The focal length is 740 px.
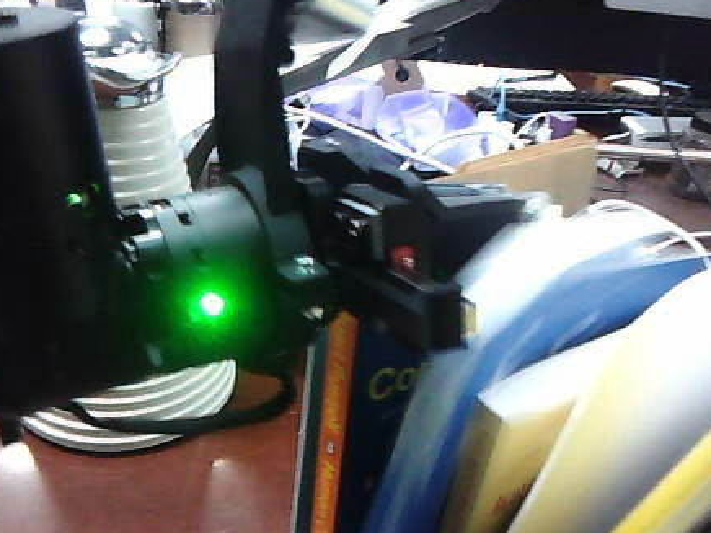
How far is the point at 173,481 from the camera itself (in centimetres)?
49.7

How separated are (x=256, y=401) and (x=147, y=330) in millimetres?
370

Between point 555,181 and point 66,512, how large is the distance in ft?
1.181

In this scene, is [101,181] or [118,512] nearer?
[101,181]

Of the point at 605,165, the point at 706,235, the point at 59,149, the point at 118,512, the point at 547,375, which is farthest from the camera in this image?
the point at 605,165

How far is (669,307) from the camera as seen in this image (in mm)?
225

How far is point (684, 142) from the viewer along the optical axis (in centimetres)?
105.8

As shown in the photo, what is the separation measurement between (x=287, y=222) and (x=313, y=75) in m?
0.414

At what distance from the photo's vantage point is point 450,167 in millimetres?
940

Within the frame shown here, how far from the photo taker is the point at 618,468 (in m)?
0.215

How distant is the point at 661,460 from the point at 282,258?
0.125m

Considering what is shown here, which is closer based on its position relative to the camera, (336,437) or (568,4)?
(336,437)

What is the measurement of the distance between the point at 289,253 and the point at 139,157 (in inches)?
10.26

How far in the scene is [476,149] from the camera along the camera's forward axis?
37.40 inches

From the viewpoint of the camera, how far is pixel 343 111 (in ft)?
3.323

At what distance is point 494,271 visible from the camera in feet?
0.853

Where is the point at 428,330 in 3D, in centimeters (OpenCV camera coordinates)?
(2.0, 1.8, 20.6)

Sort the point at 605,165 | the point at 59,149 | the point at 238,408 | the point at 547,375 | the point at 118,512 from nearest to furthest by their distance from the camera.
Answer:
the point at 59,149, the point at 547,375, the point at 118,512, the point at 238,408, the point at 605,165

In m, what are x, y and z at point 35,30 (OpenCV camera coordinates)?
(-0.079, -0.058, 0.181)

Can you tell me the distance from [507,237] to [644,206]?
2.667ft

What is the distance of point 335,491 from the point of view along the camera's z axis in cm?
36.0

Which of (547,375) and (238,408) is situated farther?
(238,408)

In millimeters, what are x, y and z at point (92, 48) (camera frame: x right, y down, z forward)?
(-154, -128, 434)
